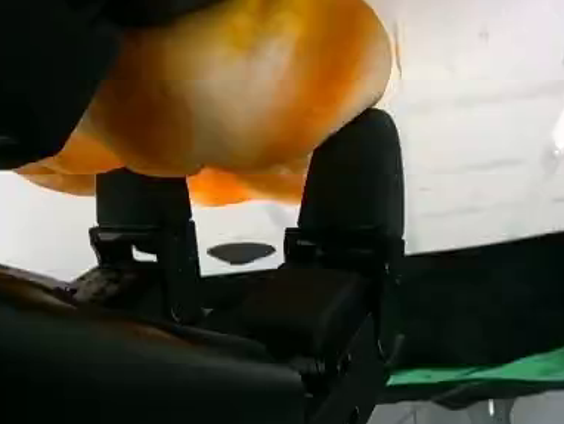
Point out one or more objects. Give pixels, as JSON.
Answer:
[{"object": "bread", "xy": [228, 74]}]

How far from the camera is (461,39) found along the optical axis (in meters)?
0.206

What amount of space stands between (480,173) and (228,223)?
17.8cm

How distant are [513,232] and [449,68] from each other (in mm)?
288

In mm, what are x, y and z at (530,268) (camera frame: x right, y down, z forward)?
(361, 82, 820)

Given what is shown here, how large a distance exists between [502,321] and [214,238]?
52.1 cm

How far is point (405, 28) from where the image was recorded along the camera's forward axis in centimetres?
19.9

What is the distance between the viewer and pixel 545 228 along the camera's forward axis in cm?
46.3

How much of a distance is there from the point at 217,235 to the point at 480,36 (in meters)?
0.280

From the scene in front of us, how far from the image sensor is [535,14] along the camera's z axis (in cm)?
19.2

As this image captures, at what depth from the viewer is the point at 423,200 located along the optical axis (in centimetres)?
38.2

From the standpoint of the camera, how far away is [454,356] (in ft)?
2.617

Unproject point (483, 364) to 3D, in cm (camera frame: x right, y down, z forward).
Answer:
(28.0, 21.2, 78.4)

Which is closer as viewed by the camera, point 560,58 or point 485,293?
point 560,58

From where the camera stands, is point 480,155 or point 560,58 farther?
point 480,155

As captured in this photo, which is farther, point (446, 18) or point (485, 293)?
point (485, 293)

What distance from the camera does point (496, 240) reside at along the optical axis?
19.33 inches

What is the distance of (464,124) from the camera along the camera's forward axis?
27.4cm
